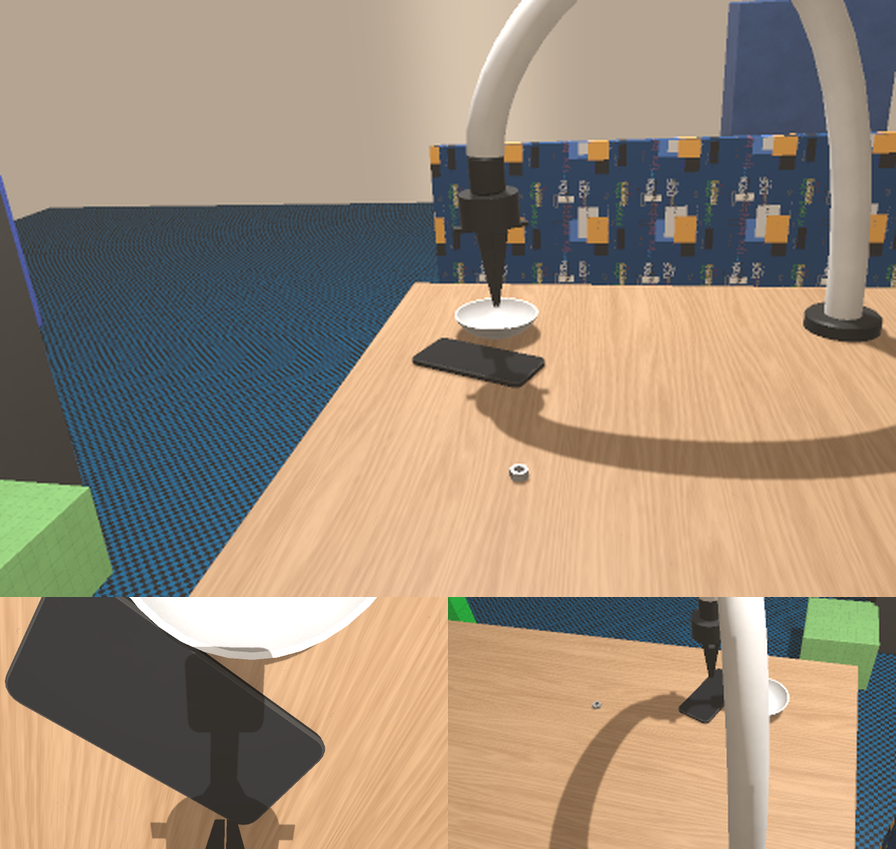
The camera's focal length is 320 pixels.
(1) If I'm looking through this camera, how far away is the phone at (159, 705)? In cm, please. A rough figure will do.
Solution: 16
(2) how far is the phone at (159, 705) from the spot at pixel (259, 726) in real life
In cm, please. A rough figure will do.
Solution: 5
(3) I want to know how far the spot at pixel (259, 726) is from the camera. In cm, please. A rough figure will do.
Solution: 17
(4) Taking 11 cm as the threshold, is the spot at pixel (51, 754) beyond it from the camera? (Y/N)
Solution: Y
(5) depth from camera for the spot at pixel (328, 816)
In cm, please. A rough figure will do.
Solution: 21
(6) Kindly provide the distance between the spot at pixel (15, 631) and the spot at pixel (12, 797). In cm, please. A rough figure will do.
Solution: 11
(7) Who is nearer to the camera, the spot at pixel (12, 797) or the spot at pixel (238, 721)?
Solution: spot at pixel (238, 721)
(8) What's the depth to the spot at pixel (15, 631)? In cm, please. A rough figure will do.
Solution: 15
